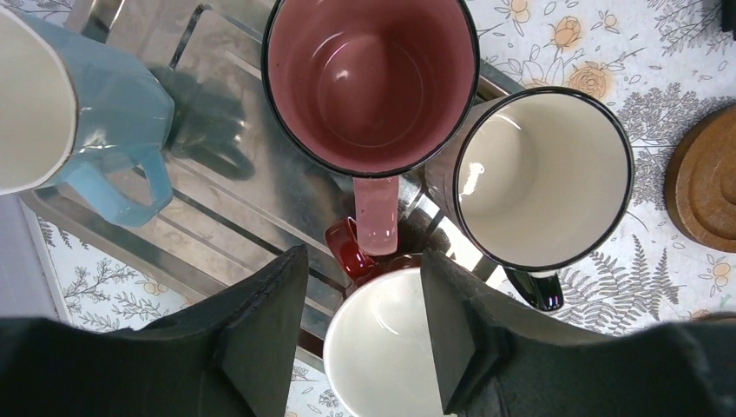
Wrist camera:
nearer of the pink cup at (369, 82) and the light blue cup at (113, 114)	the light blue cup
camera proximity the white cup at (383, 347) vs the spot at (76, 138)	the spot at (76, 138)
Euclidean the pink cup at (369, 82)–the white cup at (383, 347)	18.8 centimetres
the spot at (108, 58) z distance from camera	18.4 centimetres
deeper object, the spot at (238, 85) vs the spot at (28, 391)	the spot at (238, 85)
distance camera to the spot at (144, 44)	25.5 centimetres
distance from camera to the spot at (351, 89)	25.8 centimetres
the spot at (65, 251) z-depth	28.8 centimetres
